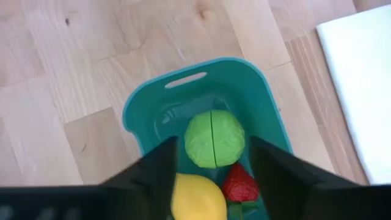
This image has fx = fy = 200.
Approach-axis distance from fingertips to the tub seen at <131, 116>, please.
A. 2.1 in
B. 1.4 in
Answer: B
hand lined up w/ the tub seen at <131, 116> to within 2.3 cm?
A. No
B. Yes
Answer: A
